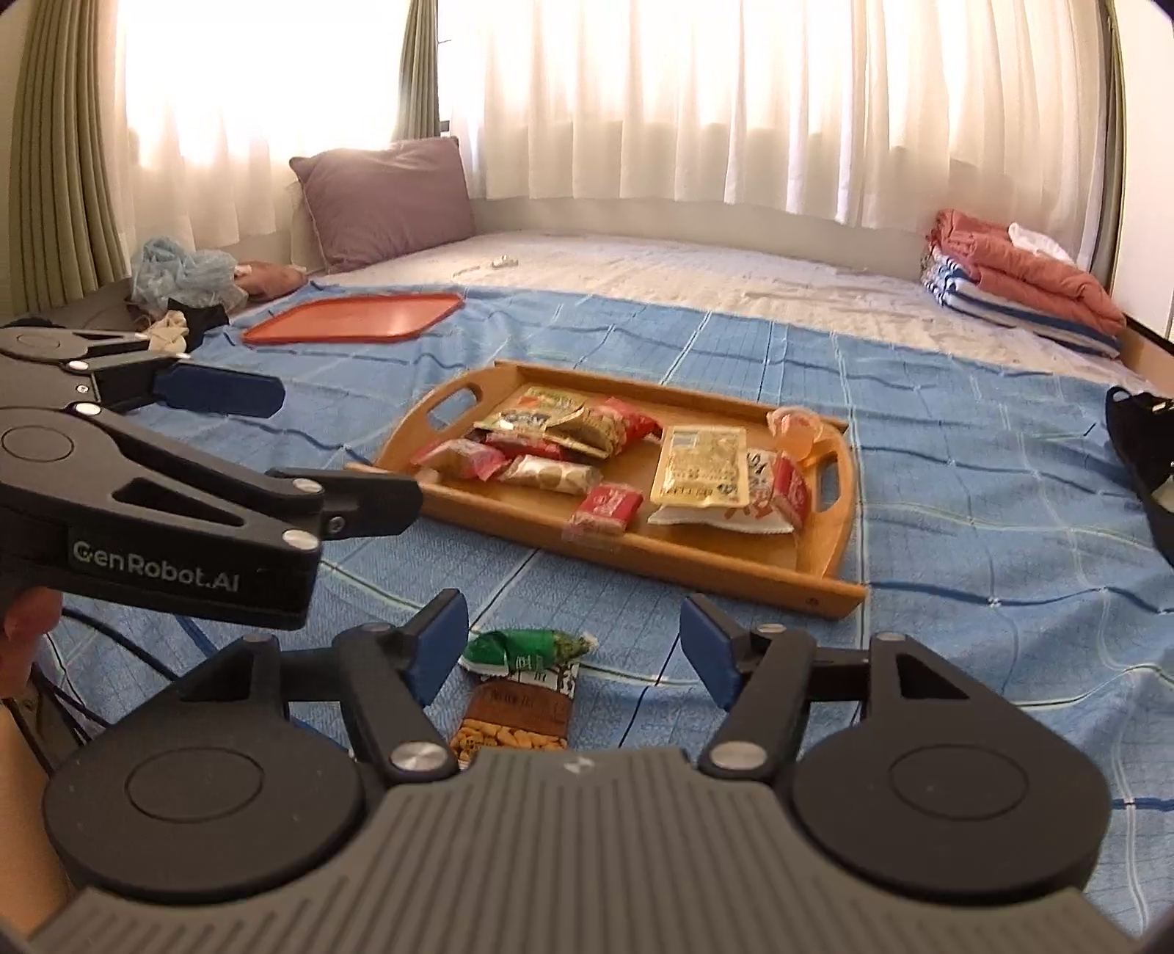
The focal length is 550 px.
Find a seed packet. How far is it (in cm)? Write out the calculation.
Location: (527, 472)
Endpoints: (506, 467), (598, 482)
Size in pixels = √((598 - 506)² + (482 - 467)²) = 93 px
Actual size ≈ 7.1 cm
Depth = focal length × actual size / size in pixels = 550 × 7.1 / 93 = 42.0 cm
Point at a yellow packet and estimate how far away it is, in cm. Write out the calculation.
Location: (703, 461)
Endpoints: (658, 465), (747, 467)
Size in pixels = √((747 - 658)² + (467 - 465)²) = 89 px
Actual size ≈ 6.4 cm
Depth = focal length × actual size / size in pixels = 550 × 6.4 / 89 = 39.6 cm
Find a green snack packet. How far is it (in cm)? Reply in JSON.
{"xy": [503, 650], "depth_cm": 24.8}
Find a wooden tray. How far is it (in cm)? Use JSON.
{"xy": [789, 571], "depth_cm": 30.4}
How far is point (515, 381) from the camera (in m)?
0.571
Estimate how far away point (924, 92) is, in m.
1.082
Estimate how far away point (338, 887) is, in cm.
3.5
